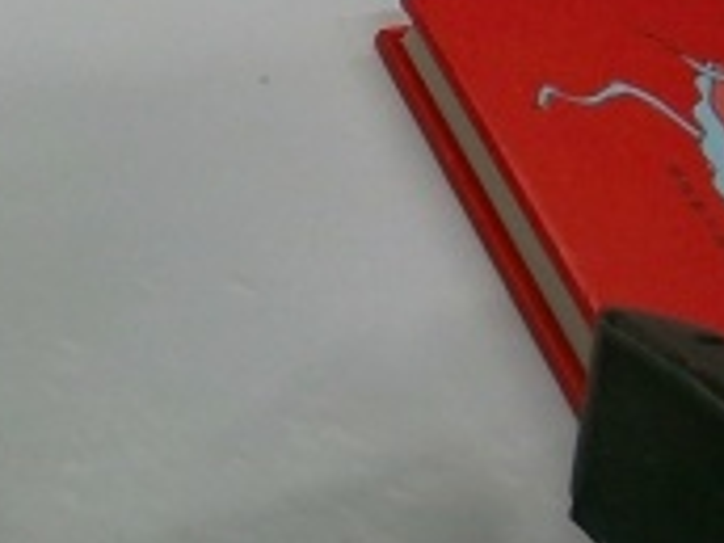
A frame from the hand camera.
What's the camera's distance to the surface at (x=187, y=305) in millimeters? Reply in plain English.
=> The depth of the surface at (x=187, y=305) is 116 millimeters.
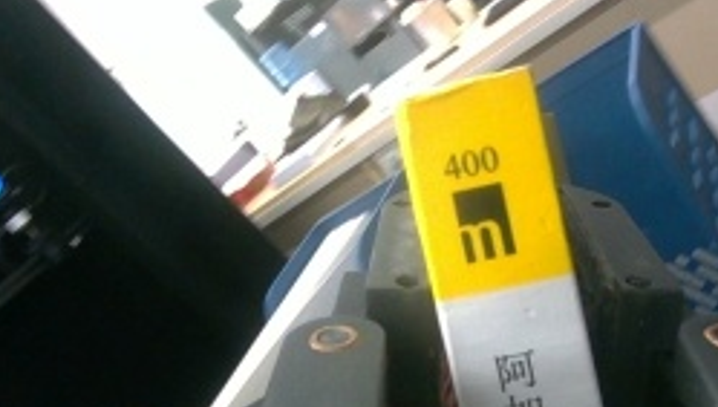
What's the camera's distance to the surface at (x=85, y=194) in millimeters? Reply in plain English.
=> The depth of the surface at (x=85, y=194) is 1612 millimeters.
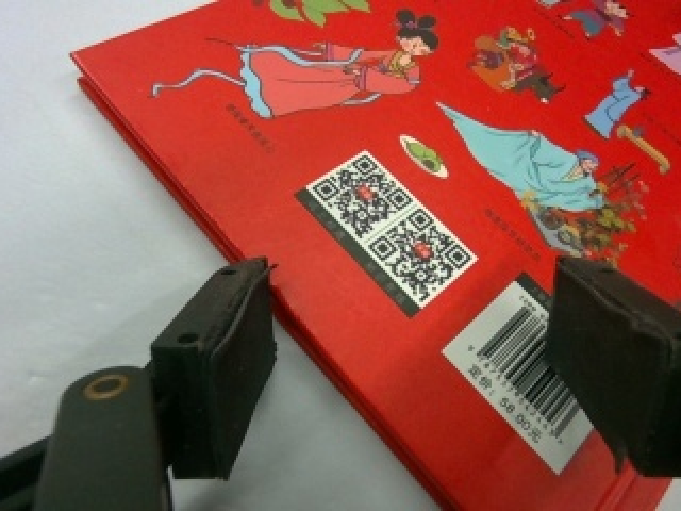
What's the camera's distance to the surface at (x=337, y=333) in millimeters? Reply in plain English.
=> The depth of the surface at (x=337, y=333) is 93 millimeters.
